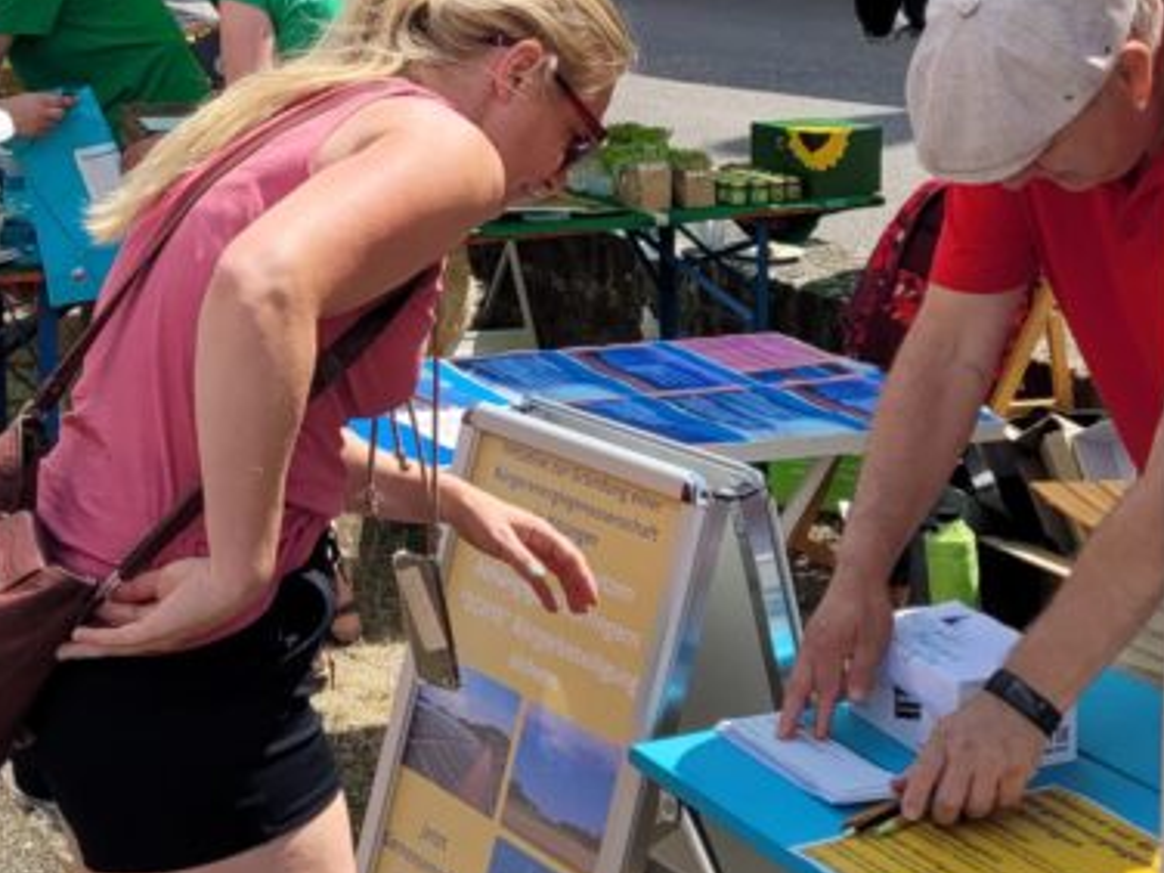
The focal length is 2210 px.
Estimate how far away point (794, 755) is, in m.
2.178
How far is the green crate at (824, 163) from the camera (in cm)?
609.0
